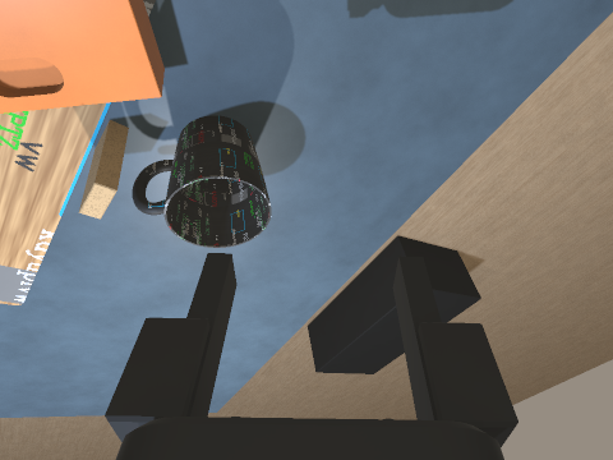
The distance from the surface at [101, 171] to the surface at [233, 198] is 4 inches.
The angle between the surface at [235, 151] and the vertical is 5°.
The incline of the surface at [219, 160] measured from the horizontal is 86°.
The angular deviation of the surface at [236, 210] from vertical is 5°.
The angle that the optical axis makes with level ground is 39°.
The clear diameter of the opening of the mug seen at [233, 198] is 3 inches.
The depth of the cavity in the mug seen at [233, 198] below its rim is 3 inches.
